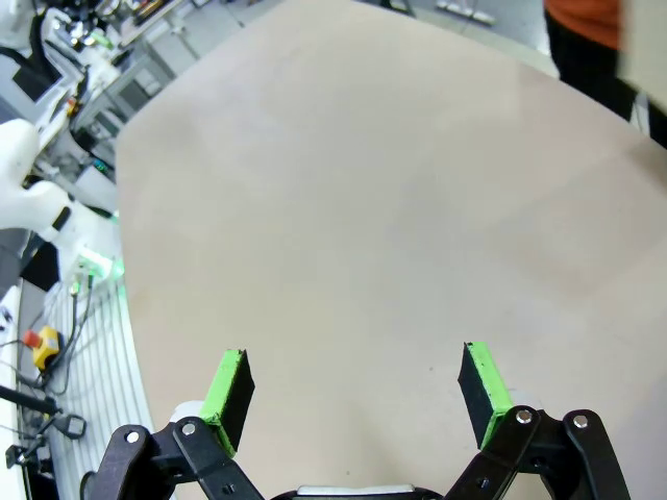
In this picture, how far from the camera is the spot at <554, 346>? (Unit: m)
0.246
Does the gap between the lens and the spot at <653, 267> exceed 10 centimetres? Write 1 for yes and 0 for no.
1
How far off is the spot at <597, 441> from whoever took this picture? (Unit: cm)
7.1
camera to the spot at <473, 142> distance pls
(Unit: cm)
36.4
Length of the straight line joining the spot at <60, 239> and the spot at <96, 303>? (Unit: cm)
17.2
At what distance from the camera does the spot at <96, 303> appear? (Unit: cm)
74.6
